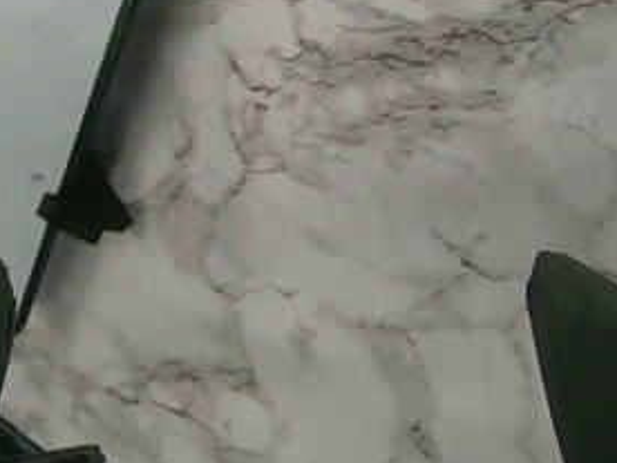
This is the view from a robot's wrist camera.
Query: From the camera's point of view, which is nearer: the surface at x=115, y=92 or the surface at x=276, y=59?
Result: the surface at x=276, y=59
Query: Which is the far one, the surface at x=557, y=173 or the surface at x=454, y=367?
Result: the surface at x=454, y=367
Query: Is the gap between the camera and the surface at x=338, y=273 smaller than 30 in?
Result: yes
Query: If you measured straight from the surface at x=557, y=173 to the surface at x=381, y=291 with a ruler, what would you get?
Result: ~3.3 in
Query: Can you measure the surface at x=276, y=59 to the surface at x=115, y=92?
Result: ~4.3 in
